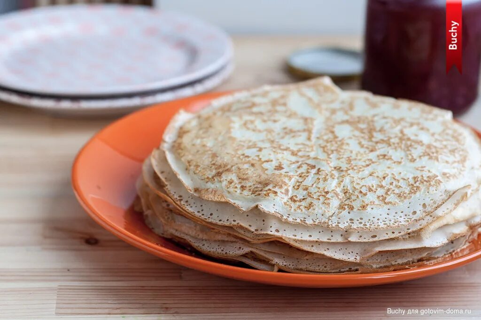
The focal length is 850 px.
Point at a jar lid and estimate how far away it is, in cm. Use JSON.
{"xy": [325, 63], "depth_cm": 90.4}
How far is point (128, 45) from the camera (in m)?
0.913
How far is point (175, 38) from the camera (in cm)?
92.9
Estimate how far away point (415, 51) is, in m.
0.772
